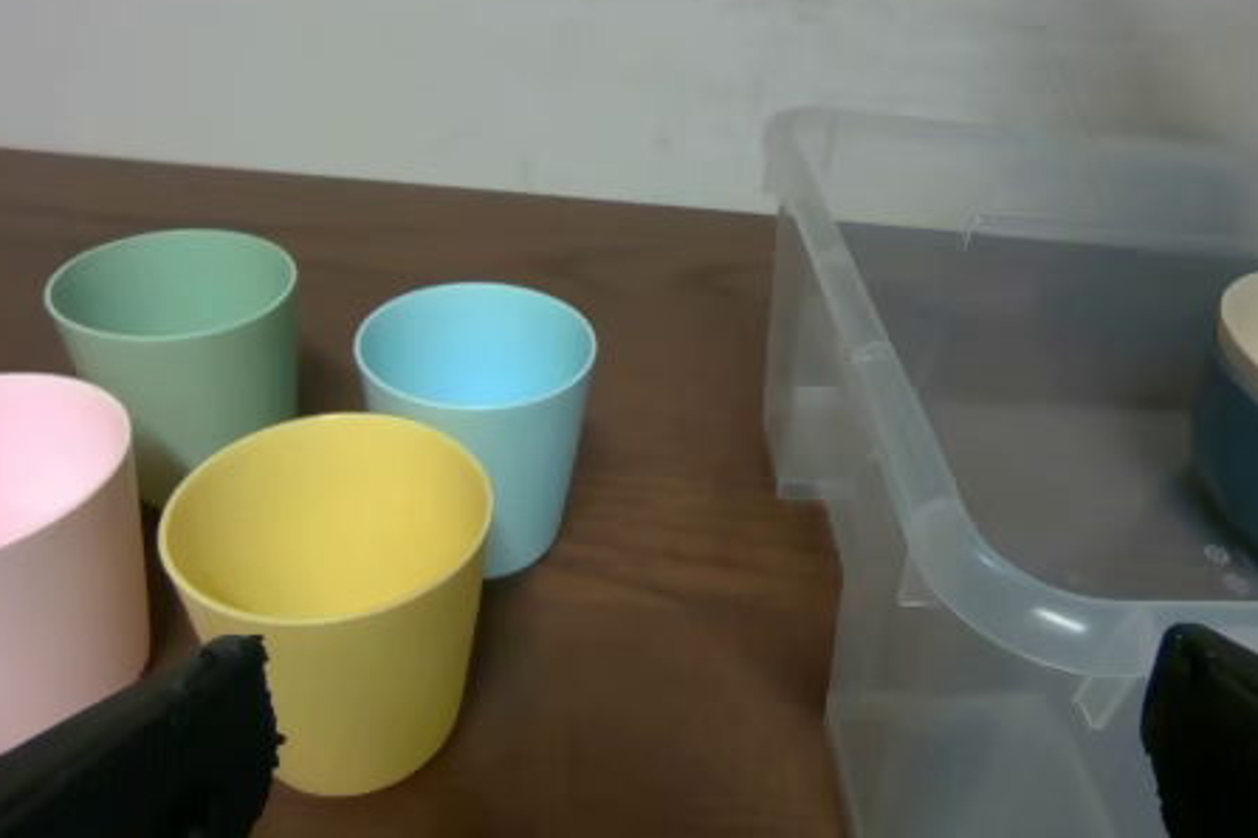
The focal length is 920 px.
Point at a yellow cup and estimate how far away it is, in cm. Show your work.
Pixel: (334, 582)
Edges: (273, 427), (443, 742)
Size in the image = sqrt((443 - 273)^2 + (742 - 427)^2) = 358 px
Real size: about 10.1 cm
Depth = focal length * real size / size in the image = 920 * 10.1 / 358 = 26.0 cm
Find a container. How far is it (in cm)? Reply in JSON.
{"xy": [940, 537], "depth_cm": 17.0}
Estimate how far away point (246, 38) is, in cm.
55.7
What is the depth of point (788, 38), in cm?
55.7
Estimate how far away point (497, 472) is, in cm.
28.9
